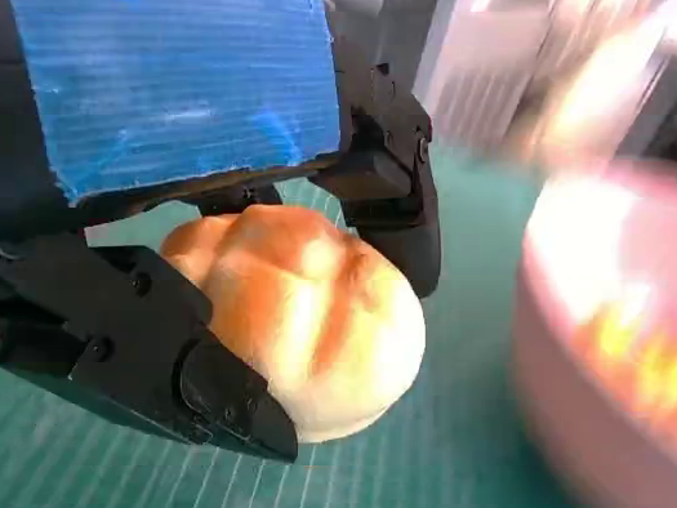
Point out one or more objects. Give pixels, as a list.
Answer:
- bowl (642, 356)
- roll (308, 317)

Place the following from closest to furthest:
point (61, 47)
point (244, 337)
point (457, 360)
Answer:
1. point (61, 47)
2. point (244, 337)
3. point (457, 360)

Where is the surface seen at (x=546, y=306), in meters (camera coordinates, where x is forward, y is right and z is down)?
(0.172, 0.071, 0.018)

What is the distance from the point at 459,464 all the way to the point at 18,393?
184 mm

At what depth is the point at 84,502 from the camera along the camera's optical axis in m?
0.178

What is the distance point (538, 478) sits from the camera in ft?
0.723

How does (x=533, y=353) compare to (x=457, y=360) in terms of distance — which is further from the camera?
(x=457, y=360)

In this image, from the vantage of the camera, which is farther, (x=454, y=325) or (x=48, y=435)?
(x=454, y=325)

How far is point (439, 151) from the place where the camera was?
0.440m

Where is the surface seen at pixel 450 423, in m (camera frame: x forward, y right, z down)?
(0.233, 0.052, 0.078)

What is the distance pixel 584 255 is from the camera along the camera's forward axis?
26.9 cm

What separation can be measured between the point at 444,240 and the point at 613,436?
194 mm

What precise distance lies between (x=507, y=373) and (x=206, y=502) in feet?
0.522

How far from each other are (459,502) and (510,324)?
116 mm

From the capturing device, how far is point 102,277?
7.3 centimetres

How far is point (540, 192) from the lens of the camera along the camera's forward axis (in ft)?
1.379

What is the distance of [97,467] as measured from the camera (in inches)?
7.40

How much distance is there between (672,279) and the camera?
0.903ft
